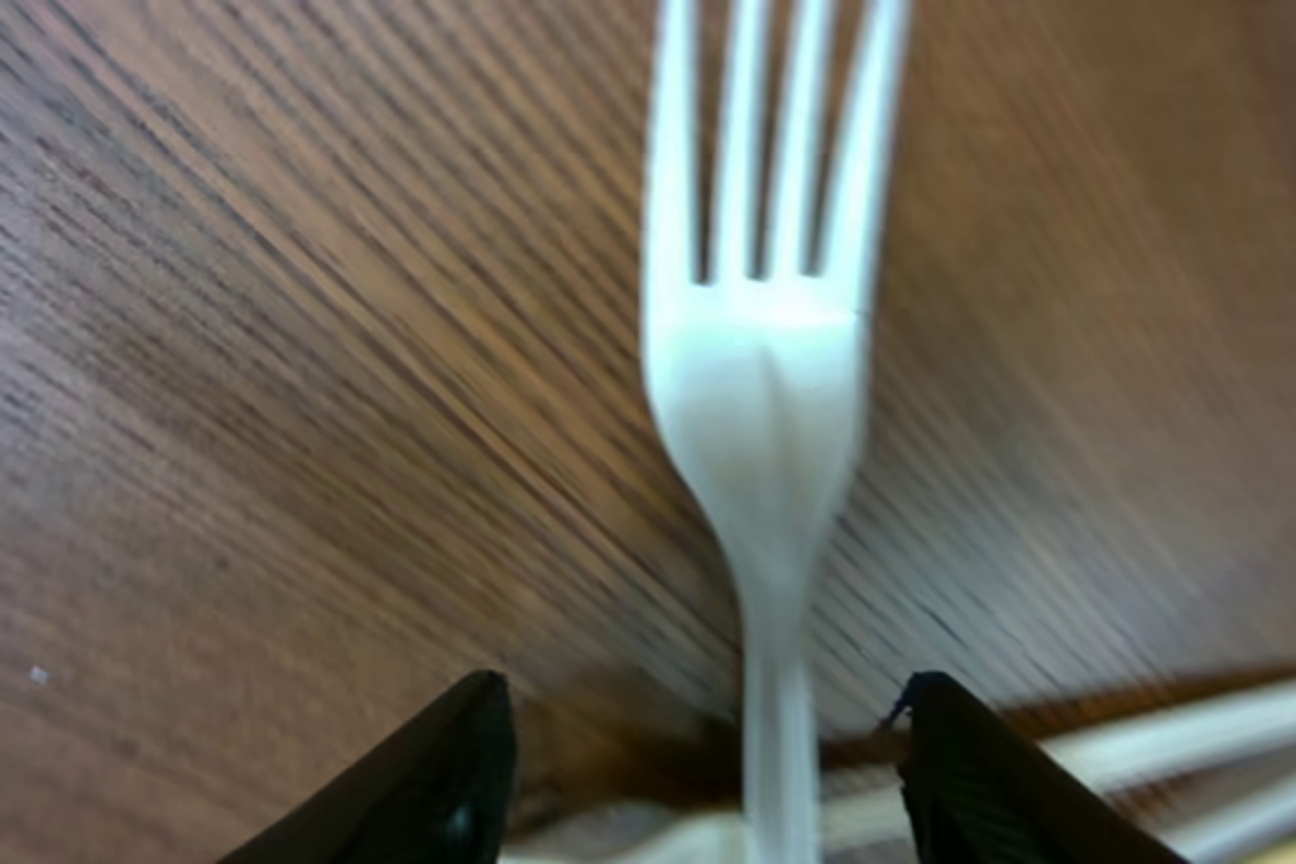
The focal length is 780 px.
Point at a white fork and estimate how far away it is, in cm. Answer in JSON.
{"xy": [754, 334], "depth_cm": 8.9}
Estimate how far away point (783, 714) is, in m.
0.10
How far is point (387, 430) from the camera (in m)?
0.09
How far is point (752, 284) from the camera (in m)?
0.09
